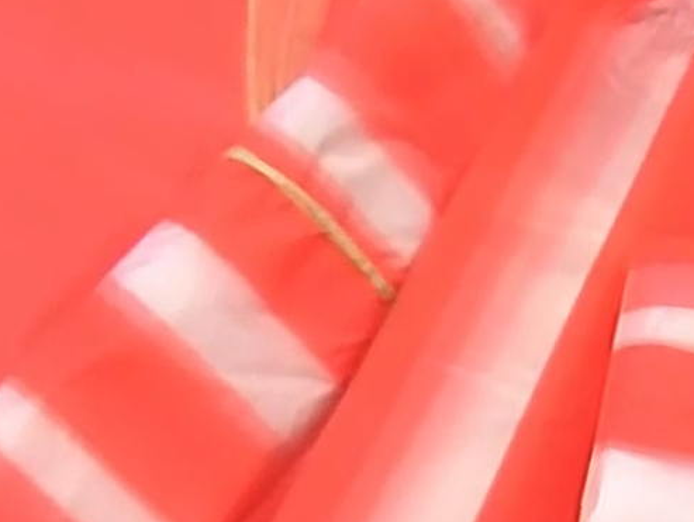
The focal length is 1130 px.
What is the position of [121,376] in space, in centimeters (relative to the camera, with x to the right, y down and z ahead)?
(-7.1, 3.7, 35.7)

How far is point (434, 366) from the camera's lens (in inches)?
14.93

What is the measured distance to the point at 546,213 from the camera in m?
0.398

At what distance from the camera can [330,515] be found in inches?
14.13

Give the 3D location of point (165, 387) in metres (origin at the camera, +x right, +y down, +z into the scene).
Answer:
(-0.058, 0.041, 0.360)

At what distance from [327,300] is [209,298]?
4.1cm

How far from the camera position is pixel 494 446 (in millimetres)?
368

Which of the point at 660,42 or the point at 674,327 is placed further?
the point at 660,42

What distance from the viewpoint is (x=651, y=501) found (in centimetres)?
30.7

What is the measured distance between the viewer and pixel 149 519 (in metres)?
0.351

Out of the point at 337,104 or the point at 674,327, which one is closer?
the point at 674,327

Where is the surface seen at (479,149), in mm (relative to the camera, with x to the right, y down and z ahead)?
(47, -39, 403)

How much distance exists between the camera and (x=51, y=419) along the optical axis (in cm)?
34.9

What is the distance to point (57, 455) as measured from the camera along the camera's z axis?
348 millimetres

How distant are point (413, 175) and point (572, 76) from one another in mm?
69

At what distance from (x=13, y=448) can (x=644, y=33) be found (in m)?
0.260

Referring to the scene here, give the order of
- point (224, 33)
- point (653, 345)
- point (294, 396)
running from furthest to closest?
1. point (224, 33)
2. point (294, 396)
3. point (653, 345)

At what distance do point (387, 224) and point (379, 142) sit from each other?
0.029 meters

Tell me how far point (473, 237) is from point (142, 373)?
0.123 m

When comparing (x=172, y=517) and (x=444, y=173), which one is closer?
(x=172, y=517)

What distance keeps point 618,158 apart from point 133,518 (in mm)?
208

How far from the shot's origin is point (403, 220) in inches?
15.58

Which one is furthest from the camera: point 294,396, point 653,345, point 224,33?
point 224,33
